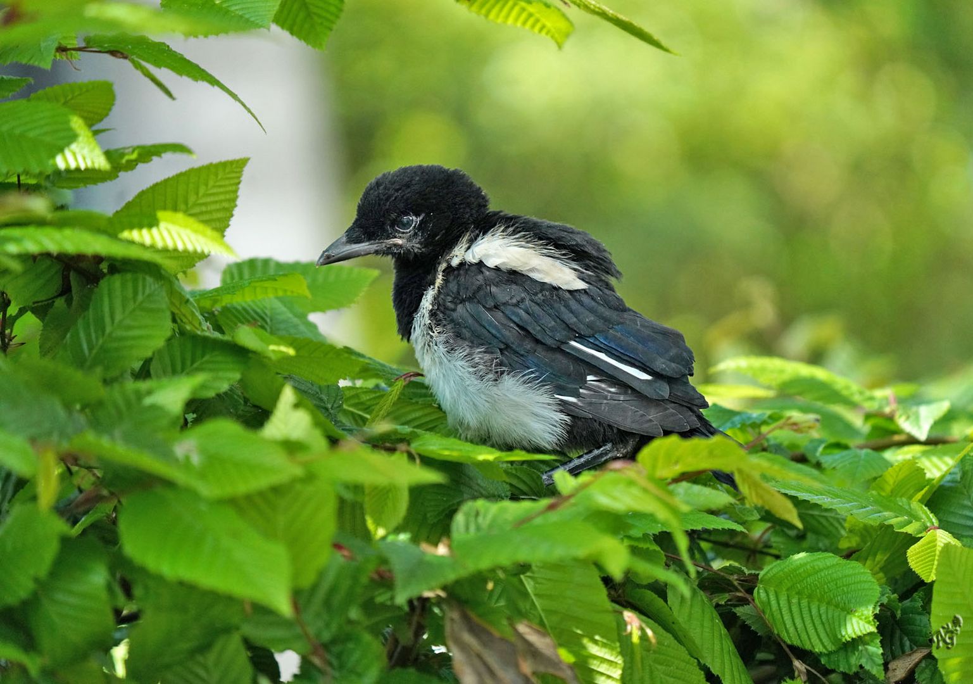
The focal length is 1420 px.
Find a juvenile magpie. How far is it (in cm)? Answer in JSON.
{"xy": [521, 323], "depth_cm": 71.1}
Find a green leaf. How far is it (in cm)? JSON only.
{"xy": [163, 59], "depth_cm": 50.8}
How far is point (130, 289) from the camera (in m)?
0.466
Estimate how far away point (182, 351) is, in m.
0.476
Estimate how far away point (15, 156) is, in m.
0.461
